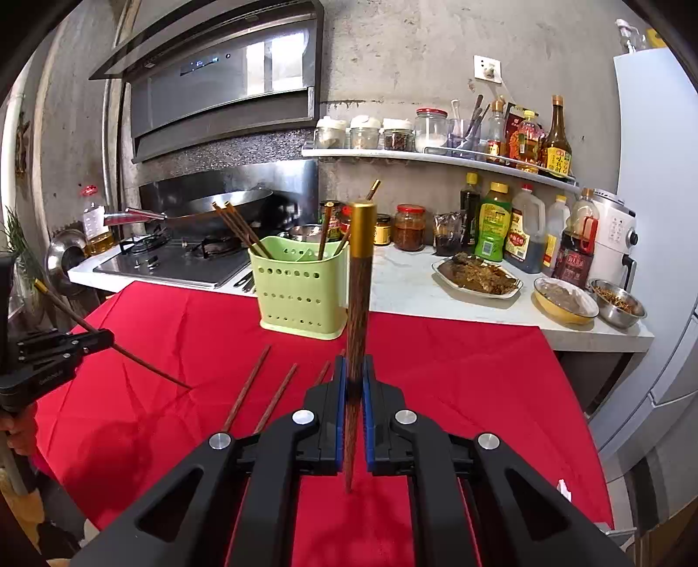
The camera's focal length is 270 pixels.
Prompt: What distance is pixel x=526, y=370 from the camera at?
Response: 342 mm

Prompt: Quick check: how far is pixel x=337, y=214 from pixel x=526, y=370?
Response: 665 mm

Prompt: How long would a straight line from pixel x=235, y=401 to pixel x=267, y=360 be?
Response: 88 mm

Prompt: Which is closer to the camera if you compare pixel x=235, y=401 and pixel x=337, y=214?
Response: Pixel x=235, y=401

Prompt: Using depth, how far is pixel x=521, y=171 from pixel x=178, y=428?
Response: 880 mm

Prompt: How much larger is the depth of pixel x=267, y=360 than that of pixel x=178, y=428?
Response: 122 mm

Prompt: Depth to pixel x=278, y=223, please.
Response: 903 mm

